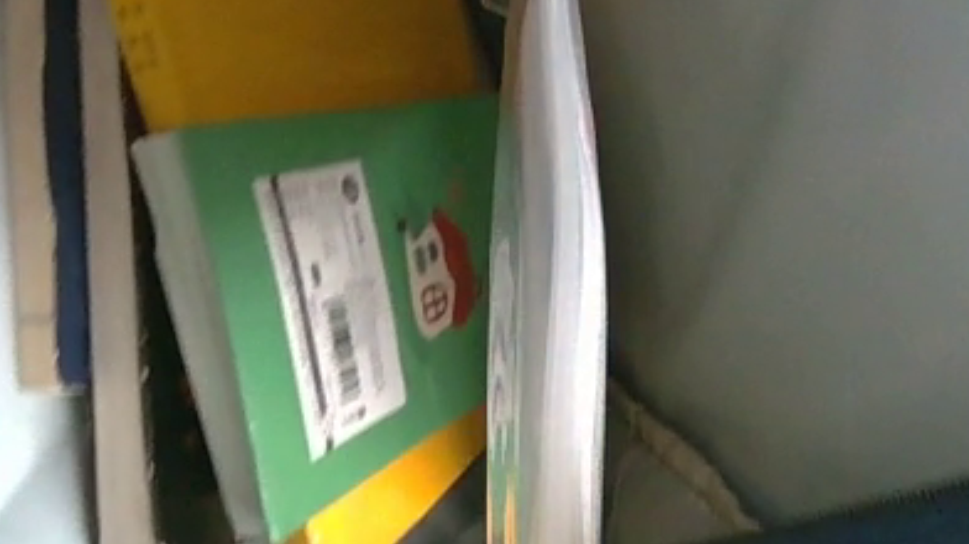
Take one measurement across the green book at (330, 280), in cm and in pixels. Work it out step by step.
Real span: about 8.6 cm
Opposite edges: (313, 118), (353, 492)
Span in the image = sqrt((353 - 313)^2 + (492 - 118)^2) = 376 px
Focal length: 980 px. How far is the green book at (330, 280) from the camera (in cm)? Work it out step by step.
Depth = focal length * real span / span in the image = 980 * 8.6 / 376 = 22.4 cm
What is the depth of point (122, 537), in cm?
20.7
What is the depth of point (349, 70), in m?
0.24
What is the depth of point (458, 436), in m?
0.27
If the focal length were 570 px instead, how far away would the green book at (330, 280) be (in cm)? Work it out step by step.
Depth = focal length * real span / span in the image = 570 * 8.6 / 376 = 13.0 cm
